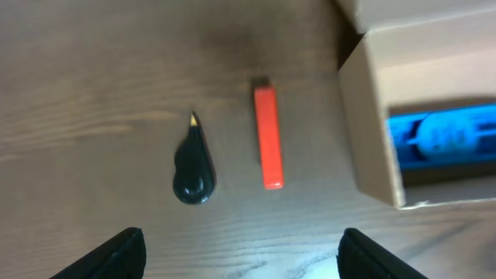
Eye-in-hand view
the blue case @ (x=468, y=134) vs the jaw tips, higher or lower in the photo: higher
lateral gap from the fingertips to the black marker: left by 0.047 meters
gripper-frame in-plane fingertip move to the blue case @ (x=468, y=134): right by 0.220 meters and down by 0.041 meters
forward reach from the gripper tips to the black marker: 0.189 meters
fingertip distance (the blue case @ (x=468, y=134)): 0.286 meters
